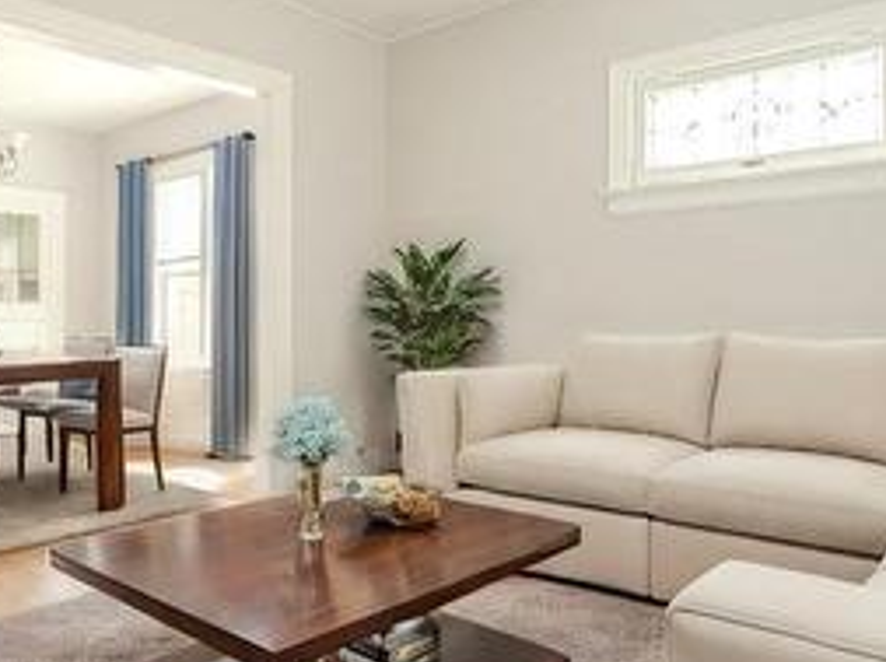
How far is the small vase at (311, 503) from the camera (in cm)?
185.0
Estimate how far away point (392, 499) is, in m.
1.941
